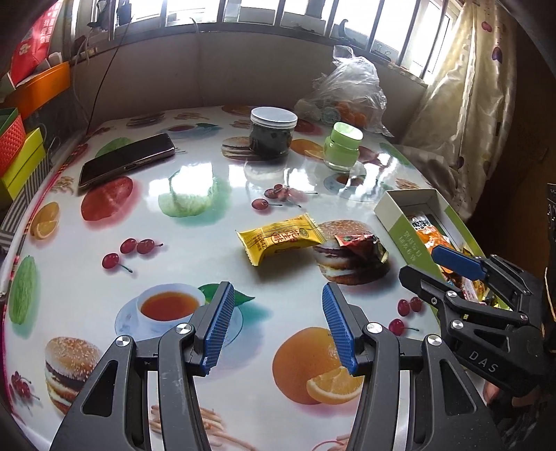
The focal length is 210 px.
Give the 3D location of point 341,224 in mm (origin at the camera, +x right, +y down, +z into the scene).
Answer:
(76, -10, 242)

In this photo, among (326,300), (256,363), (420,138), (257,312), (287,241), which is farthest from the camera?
(420,138)

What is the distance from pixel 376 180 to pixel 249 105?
349 mm

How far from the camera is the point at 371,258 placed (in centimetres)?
19.9

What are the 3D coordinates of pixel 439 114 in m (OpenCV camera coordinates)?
(0.586, -0.429, 0.510)

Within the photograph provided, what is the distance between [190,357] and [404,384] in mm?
187

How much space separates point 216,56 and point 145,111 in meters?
0.217

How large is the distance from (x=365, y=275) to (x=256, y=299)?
11.2 centimetres

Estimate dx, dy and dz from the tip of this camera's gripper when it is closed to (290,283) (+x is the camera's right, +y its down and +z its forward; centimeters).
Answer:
(1.3, 1.0, 5.3)

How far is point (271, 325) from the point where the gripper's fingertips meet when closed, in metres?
0.047

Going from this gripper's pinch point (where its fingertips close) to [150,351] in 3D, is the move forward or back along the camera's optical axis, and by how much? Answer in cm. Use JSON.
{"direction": "back", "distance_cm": 6.6}

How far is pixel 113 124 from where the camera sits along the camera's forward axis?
0.339 meters

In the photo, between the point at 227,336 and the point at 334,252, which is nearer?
the point at 227,336

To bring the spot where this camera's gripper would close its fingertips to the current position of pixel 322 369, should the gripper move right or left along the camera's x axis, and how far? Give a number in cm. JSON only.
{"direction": "right", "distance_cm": 3.6}

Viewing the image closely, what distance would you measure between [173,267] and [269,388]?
0.129 metres

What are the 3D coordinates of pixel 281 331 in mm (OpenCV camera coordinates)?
(4, 78, 156)

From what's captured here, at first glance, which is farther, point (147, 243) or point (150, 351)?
point (147, 243)

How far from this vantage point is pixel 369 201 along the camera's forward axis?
0.918 feet

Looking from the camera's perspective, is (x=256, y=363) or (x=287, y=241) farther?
(x=287, y=241)

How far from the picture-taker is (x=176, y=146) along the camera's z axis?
0.295 meters

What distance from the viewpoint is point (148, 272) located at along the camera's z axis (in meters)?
0.165

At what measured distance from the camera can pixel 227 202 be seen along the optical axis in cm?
23.4

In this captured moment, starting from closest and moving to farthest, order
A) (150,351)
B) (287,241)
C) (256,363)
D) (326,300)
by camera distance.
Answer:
(150,351) → (326,300) → (256,363) → (287,241)

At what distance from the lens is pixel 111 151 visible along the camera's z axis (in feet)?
0.836

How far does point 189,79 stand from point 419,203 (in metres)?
0.553

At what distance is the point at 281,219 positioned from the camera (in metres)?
0.230

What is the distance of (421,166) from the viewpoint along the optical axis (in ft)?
1.815
